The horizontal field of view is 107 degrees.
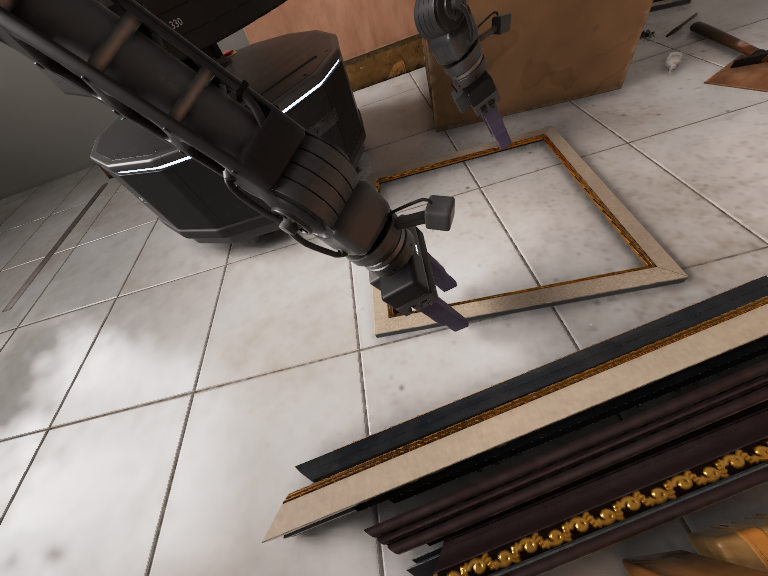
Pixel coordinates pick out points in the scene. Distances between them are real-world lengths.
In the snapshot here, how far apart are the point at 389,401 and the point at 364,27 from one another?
1.228 meters

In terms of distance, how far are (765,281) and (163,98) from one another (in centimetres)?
63.2

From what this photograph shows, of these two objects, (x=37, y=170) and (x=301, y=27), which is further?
(x=37, y=170)

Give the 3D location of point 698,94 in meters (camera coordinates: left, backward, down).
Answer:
(-0.666, -0.608, -0.410)

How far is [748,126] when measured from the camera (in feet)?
1.726

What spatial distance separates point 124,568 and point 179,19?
0.772 meters

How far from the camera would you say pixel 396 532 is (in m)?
0.277

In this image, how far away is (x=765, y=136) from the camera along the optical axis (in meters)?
0.504

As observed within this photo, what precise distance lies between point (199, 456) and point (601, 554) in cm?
50.5

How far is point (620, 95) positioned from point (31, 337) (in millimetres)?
1525

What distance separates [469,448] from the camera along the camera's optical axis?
288mm

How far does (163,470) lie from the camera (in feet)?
1.403

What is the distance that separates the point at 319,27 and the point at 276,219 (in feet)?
3.738

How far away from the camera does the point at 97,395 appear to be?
0.543 metres

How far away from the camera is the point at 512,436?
28.5cm

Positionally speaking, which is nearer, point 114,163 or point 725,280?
point 725,280

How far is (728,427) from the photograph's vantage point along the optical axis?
0.886 ft

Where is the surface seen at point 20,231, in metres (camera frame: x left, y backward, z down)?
(1.412, -1.116, -0.219)

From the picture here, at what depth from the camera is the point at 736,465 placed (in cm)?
24.6

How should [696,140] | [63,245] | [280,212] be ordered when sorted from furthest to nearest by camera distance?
[63,245]
[696,140]
[280,212]

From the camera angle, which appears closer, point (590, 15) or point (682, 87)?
point (590, 15)

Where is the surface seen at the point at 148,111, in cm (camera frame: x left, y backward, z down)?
(15.4, -18.8, -11.6)

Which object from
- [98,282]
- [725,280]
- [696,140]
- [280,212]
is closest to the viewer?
[280,212]
